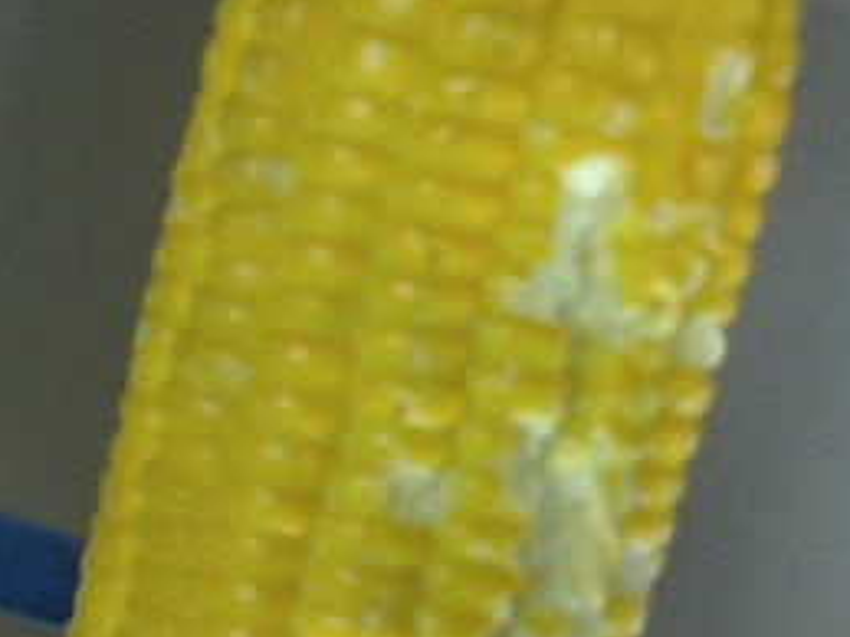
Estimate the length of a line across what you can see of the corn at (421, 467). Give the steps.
Real span ≈ 4.8 cm
Endpoints: (130, 388), (668, 535)
Span in pixels = √((668 − 130)² + (535 − 388)²) = 558 px
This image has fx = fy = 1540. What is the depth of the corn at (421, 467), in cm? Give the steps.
Distance = focal length × real span ÷ span in pixels = 1540 × 4.8 ÷ 558 = 13.2 cm
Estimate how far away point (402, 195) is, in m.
0.123
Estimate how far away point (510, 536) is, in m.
0.125
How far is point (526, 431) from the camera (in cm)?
12.3
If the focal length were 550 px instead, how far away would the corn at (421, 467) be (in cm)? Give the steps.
Distance = focal length × real span ÷ span in pixels = 550 × 4.8 ÷ 558 = 4.7 cm
